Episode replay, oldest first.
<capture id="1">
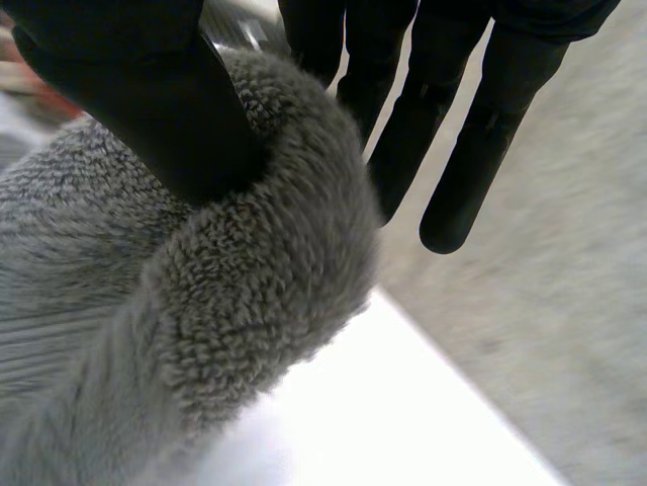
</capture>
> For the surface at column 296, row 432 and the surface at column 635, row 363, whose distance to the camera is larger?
surface at column 635, row 363
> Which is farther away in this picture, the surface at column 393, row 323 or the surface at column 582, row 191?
surface at column 393, row 323
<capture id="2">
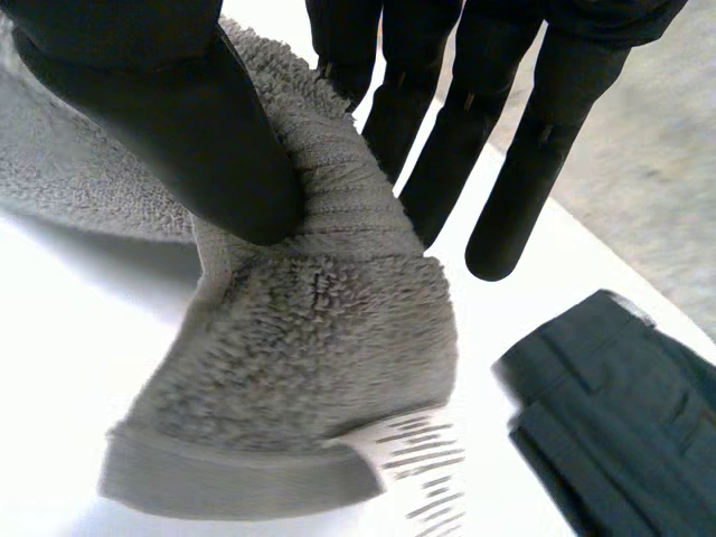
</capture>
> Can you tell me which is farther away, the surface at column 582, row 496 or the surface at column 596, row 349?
surface at column 596, row 349
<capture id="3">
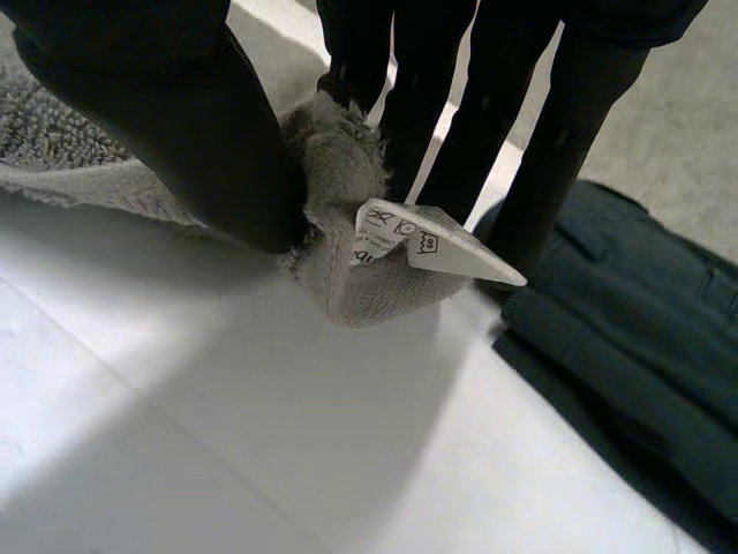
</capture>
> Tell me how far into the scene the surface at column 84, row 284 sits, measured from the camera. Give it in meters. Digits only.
0.141
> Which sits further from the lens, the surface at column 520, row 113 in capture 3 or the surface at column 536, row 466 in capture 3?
surface at column 520, row 113 in capture 3
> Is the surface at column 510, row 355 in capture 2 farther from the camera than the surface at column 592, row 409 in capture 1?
No
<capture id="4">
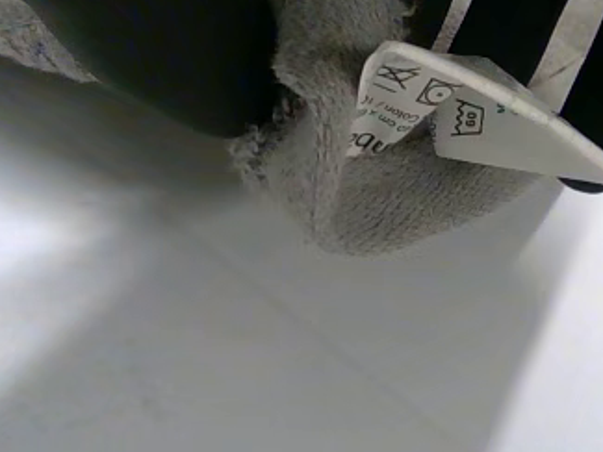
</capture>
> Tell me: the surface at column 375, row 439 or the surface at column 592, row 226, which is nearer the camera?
surface at column 375, row 439
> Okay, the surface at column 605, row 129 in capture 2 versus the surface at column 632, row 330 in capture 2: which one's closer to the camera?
surface at column 632, row 330 in capture 2
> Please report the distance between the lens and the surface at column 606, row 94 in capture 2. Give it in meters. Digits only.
0.544
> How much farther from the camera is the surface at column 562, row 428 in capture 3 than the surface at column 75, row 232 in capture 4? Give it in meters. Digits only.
0.044
